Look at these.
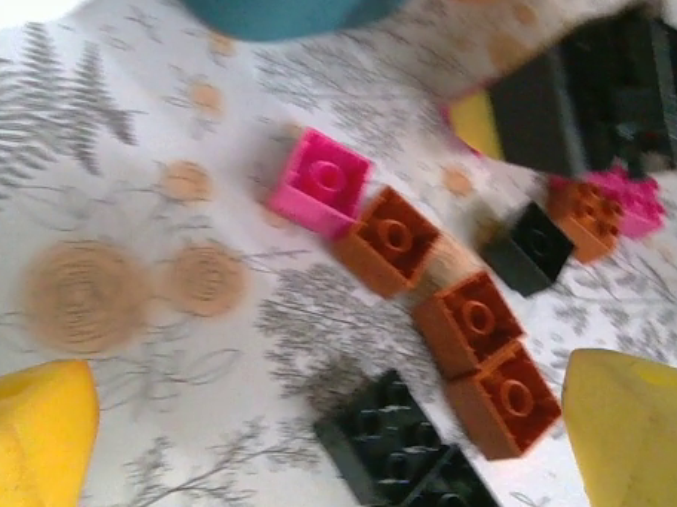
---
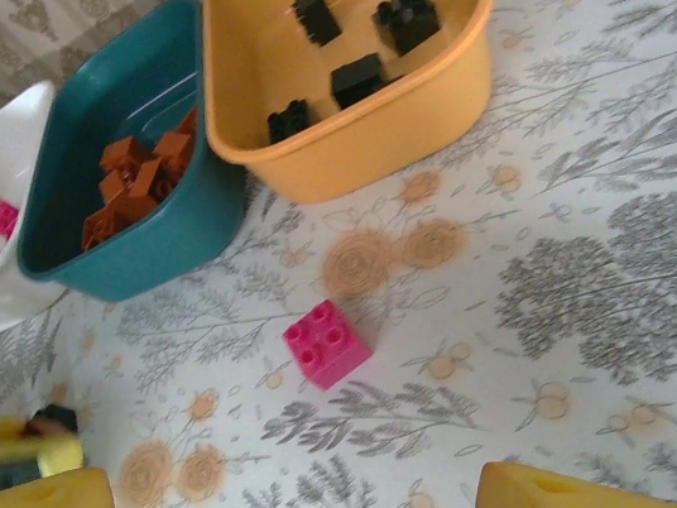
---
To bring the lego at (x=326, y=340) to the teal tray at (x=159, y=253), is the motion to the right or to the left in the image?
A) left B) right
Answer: A
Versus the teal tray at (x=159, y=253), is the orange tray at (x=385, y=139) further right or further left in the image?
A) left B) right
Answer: B
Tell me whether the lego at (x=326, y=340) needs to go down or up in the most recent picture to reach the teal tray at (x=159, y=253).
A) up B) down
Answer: A
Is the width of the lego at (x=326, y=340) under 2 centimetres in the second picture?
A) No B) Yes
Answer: A
